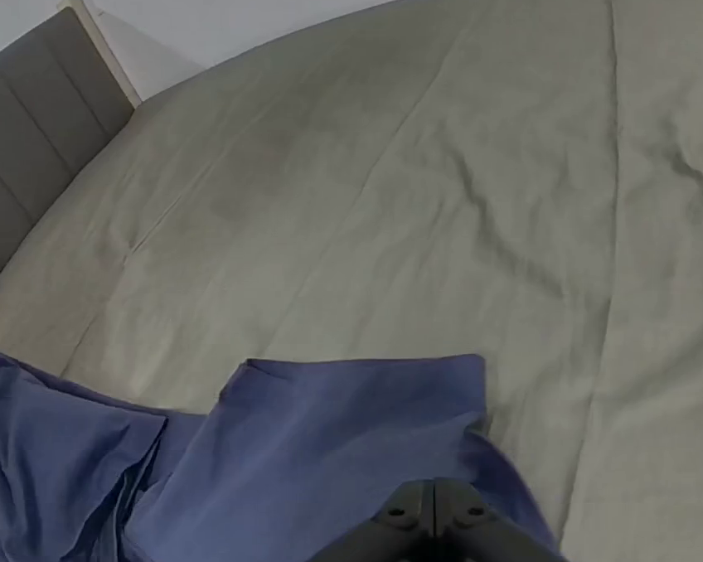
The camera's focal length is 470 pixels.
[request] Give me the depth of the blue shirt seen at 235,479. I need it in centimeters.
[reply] 25.2 cm from the camera.
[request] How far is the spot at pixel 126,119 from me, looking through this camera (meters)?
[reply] 1.167 m or so.
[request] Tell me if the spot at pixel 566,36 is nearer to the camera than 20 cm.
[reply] no
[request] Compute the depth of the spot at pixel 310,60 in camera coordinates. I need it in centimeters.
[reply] 78.3 cm.
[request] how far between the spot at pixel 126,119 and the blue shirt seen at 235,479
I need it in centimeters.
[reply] It comes to 120.3 cm.
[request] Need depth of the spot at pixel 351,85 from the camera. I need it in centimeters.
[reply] Its depth is about 61.8 cm.
